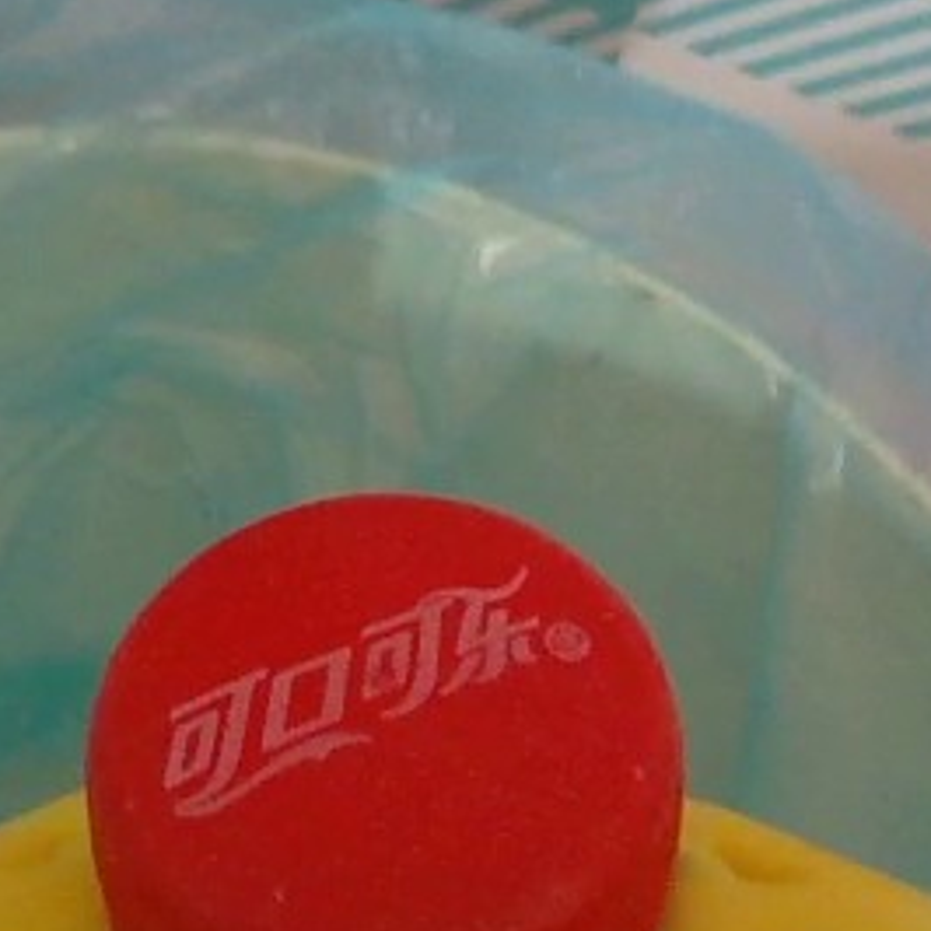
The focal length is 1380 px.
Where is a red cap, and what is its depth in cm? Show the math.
Pixel: (386, 754)
Edges: (92, 819), (677, 819)
Apparent size = 677 - 92 = 585 px
True size: about 2.7 cm
Depth = focal length * true size / apparent size = 1380 * 2.7 / 585 = 6.4 cm
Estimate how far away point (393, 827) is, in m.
0.061
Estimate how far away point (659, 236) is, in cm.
21.2
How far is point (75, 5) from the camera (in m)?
0.214
